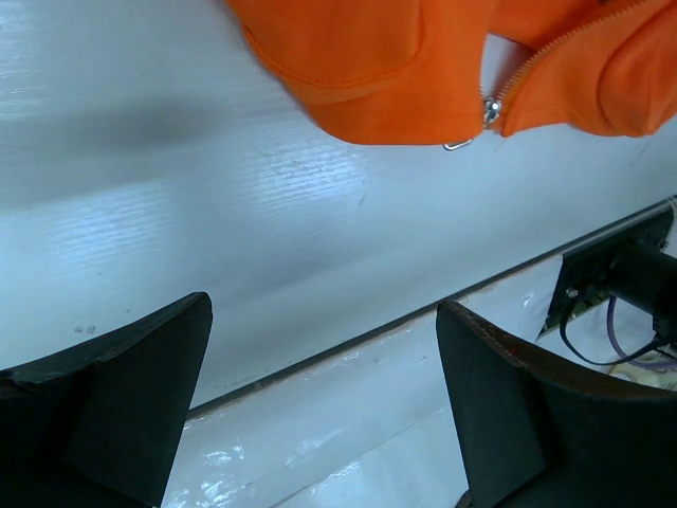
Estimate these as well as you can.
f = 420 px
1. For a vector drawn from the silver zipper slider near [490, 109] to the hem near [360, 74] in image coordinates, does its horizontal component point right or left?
Left
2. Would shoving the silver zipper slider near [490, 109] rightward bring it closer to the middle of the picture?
No
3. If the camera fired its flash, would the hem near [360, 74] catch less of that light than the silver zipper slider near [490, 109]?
No
